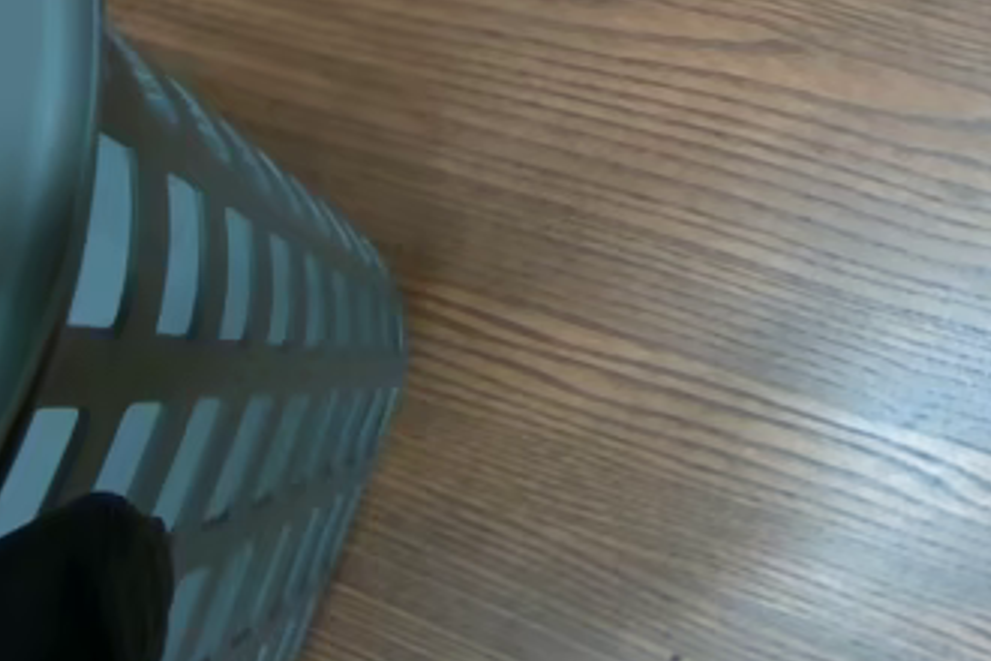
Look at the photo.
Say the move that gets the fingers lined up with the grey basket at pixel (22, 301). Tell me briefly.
Shift 4.8 centimetres left and 3.1 centimetres up.
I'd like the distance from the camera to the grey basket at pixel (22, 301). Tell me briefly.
It's 7.9 centimetres away.
